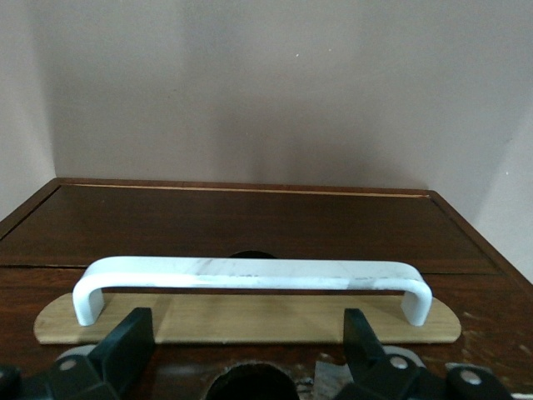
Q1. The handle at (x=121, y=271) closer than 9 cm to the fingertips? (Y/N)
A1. Y

